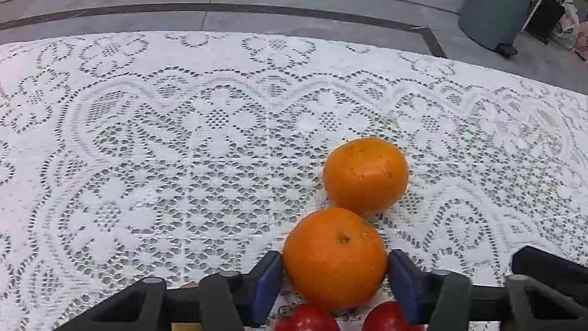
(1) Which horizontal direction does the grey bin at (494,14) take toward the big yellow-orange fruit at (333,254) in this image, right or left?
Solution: left
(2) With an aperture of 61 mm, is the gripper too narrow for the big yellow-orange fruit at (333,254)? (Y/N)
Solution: N
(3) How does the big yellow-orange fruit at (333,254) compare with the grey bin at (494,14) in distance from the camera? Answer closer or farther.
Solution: closer
